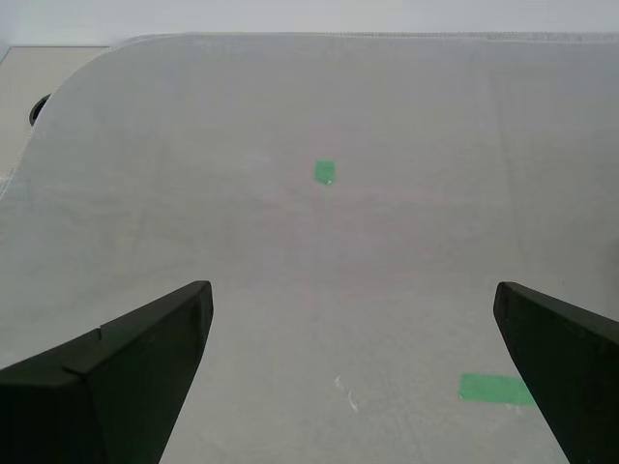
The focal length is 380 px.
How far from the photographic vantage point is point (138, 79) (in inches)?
17.43

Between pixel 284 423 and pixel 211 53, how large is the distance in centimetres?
41.4

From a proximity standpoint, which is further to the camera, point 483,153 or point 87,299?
point 483,153

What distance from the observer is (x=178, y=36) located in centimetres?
47.4

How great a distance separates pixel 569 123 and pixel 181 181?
394 mm

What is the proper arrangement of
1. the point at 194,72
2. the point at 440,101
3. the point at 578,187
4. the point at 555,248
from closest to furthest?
the point at 555,248, the point at 578,187, the point at 440,101, the point at 194,72

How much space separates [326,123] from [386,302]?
19.9 centimetres

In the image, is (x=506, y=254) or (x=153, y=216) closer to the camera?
(x=506, y=254)

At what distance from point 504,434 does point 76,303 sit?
0.348m

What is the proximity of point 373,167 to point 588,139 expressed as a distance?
0.706 ft

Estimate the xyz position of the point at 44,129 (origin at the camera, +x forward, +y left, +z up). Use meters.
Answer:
(0.414, 0.299, 0.118)

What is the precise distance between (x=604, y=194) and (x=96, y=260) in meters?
0.462

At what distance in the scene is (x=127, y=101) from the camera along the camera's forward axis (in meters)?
0.428

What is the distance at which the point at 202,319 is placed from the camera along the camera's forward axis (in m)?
0.098

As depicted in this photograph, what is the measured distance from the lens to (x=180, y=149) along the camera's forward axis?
39.1 centimetres

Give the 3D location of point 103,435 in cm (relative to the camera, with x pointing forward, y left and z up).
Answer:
(6.2, 3.5, -3.3)

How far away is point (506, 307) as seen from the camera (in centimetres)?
10.0

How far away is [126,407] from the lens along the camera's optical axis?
68 mm

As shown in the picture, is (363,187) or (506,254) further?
(363,187)

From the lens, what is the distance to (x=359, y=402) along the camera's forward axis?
0.900 ft

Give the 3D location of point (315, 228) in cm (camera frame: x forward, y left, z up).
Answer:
(34.1, 0.1, 0.6)

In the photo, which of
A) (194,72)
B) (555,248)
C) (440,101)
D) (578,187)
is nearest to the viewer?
(555,248)

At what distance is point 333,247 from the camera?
0.332m
